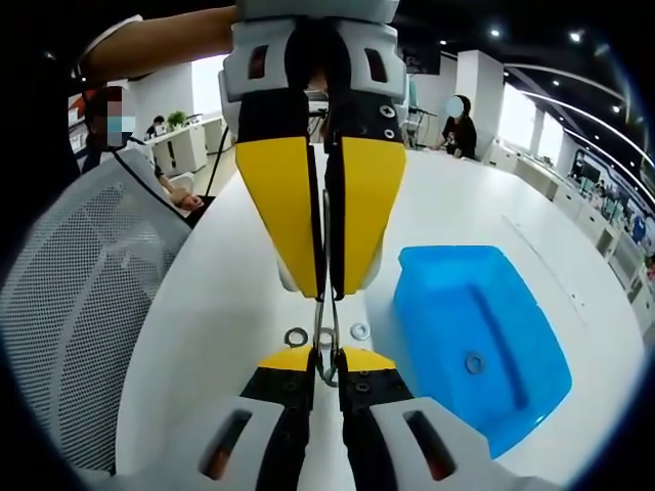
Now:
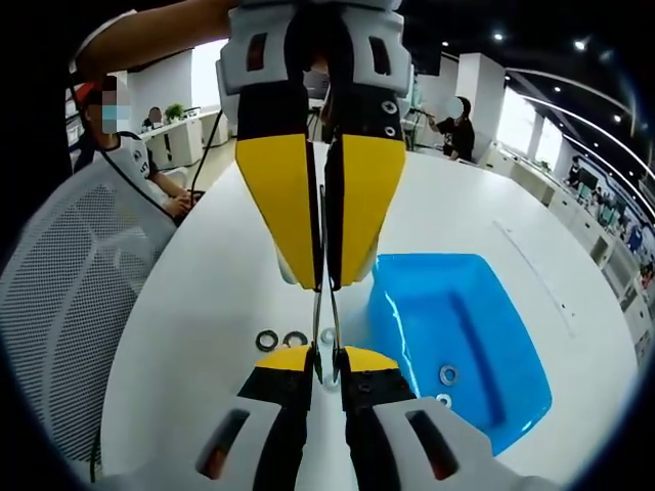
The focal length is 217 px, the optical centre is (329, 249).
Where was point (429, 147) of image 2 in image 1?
[431, 147]
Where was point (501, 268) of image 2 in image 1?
[514, 261]
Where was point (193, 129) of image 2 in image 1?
[196, 135]
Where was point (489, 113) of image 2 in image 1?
[490, 110]
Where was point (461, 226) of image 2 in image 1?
[472, 222]
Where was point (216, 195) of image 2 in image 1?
[228, 198]
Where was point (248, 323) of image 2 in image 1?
[273, 323]
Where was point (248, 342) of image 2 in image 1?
[274, 341]
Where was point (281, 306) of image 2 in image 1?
[307, 304]
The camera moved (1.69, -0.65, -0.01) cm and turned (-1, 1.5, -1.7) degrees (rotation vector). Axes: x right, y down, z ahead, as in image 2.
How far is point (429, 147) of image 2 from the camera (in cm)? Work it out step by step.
In image 1: (431, 147)
Lens distortion: too large to triangulate
Estimated depth: about 203.7 cm
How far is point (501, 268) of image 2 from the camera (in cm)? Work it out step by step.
In image 1: (514, 261)
Lens distortion: too large to triangulate
Estimated depth: about 24.5 cm
